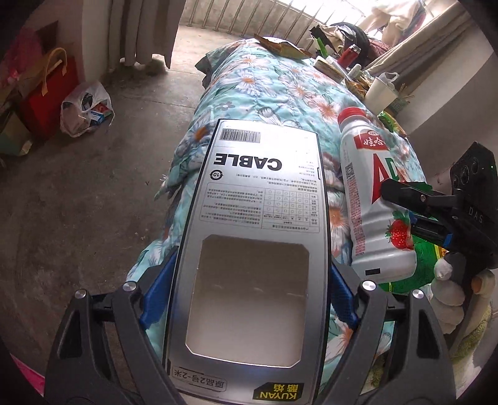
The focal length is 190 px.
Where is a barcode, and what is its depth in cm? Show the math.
Pixel: (241, 135)
Edges: (221, 134), (260, 137)
Span in the image = sqrt((260 - 221)^2 + (137 - 134)^2) = 39 px
True span ≈ 2.8 cm
Distance from the camera = focal length * true span / span in the image = 190 * 2.8 / 39 = 13.6 cm
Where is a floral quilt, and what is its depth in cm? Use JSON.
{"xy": [255, 85], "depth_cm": 21.1}
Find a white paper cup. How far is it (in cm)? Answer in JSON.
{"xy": [379, 96], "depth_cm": 32.5}
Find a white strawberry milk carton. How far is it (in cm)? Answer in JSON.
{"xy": [382, 255], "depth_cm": 12.3}
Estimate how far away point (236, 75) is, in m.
0.218
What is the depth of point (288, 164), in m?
0.126
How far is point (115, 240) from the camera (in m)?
0.495
